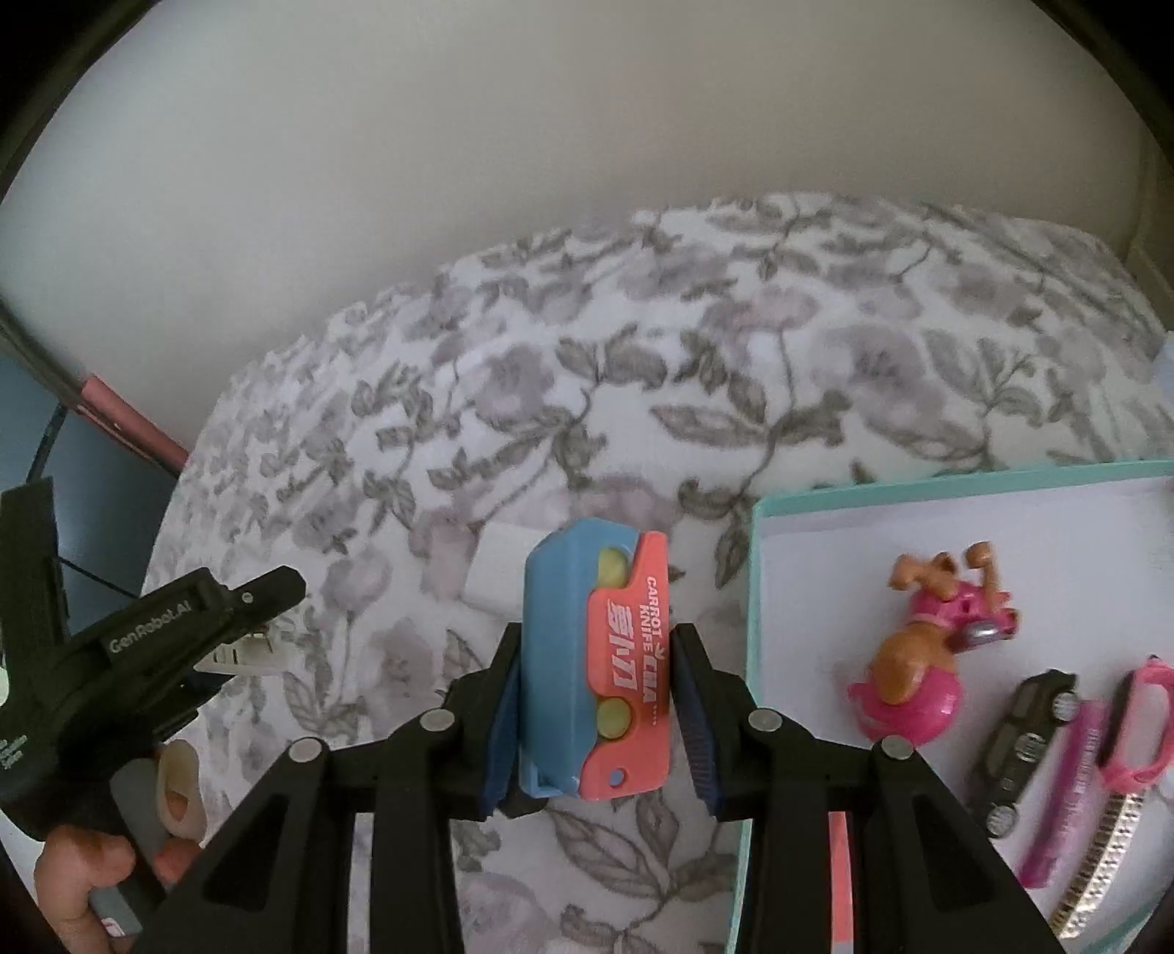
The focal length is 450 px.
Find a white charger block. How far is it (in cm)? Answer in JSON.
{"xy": [500, 575], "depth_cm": 19.0}
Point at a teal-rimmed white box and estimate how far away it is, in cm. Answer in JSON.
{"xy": [755, 586], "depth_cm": 14.7}
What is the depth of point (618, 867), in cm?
14.4
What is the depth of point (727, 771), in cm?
6.5
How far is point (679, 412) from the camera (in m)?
0.22
